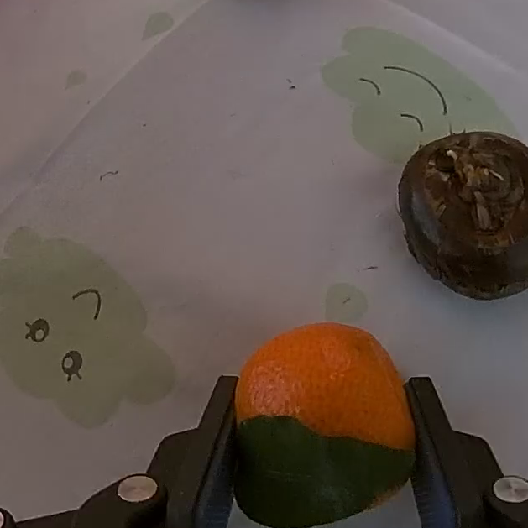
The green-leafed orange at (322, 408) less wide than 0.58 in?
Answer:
nope
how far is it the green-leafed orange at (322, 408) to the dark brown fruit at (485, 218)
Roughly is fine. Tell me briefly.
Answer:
approx 2 in
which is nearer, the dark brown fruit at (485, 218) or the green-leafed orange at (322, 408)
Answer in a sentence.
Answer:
Pretty sure it's the green-leafed orange.
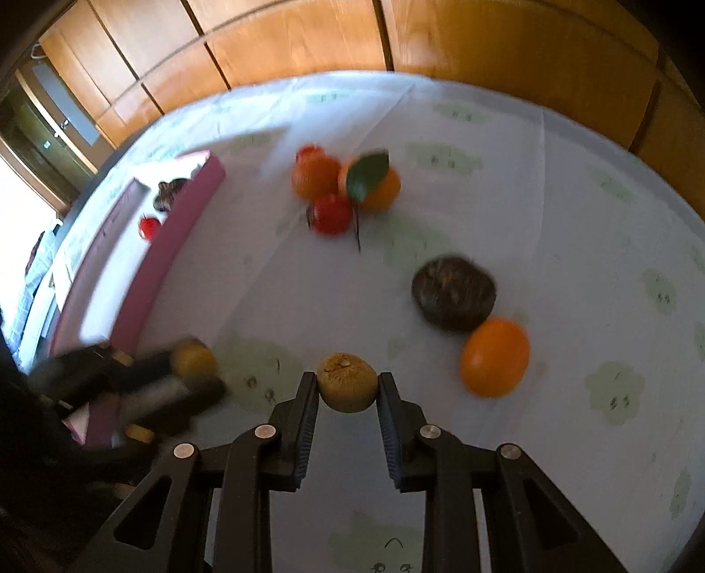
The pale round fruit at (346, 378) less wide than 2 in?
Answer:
yep
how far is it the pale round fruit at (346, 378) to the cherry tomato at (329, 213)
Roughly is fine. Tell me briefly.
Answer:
approx 4 in
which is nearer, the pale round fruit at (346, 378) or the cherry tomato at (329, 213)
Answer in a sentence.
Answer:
Pretty sure it's the pale round fruit.
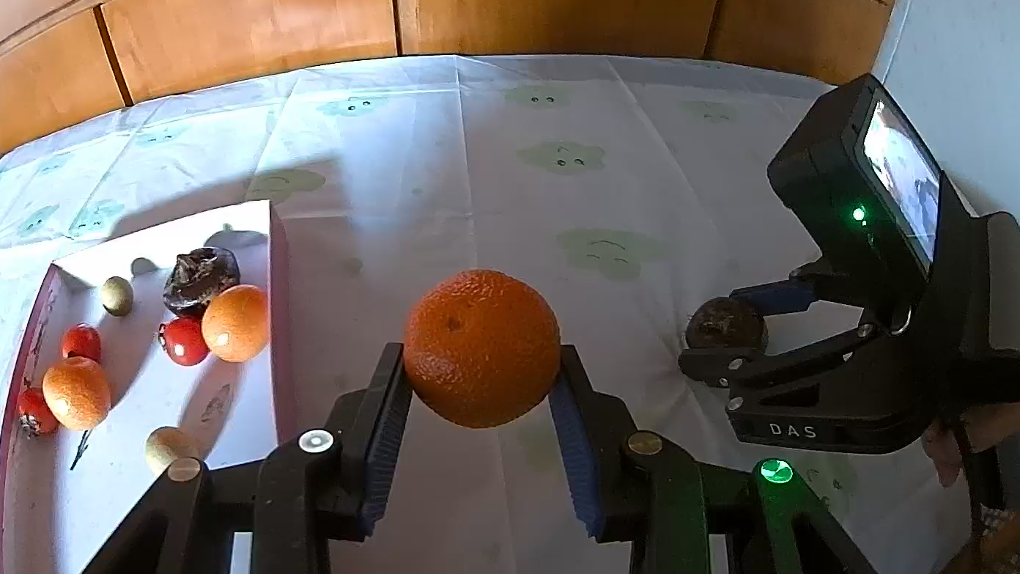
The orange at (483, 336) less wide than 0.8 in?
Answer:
nope
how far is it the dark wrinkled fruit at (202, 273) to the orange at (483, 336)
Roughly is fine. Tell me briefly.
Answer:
approx 7 in
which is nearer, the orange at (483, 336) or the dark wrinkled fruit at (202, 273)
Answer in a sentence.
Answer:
Pretty sure it's the orange.
